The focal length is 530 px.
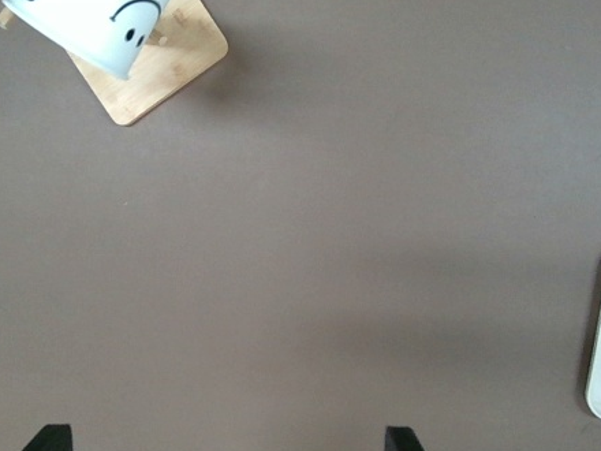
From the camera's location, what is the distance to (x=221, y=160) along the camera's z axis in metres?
0.627

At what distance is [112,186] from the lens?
2.061 ft

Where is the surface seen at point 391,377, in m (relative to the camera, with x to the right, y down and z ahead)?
(0.111, 0.188, 0.651)

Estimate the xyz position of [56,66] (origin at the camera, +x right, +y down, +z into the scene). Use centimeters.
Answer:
(-28.9, -18.8, 61.5)

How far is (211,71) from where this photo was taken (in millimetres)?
618

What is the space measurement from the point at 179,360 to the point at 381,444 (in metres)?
0.276

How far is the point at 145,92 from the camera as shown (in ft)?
1.998

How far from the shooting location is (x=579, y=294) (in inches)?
25.37

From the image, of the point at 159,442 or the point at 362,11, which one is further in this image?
the point at 159,442

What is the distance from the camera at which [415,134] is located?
24.69 inches

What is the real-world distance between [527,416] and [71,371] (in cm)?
57.4

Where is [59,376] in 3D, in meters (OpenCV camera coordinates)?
(-0.309, 0.194, 0.647)

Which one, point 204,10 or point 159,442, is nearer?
point 204,10

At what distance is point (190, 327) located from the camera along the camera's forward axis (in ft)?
2.111

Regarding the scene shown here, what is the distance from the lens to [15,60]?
61.4 centimetres

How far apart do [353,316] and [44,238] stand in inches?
15.41

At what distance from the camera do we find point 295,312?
643mm

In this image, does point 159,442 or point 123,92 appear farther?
point 159,442

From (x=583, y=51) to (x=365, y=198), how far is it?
290mm

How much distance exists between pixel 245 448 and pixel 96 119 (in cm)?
44.8

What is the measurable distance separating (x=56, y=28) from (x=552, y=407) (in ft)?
2.181
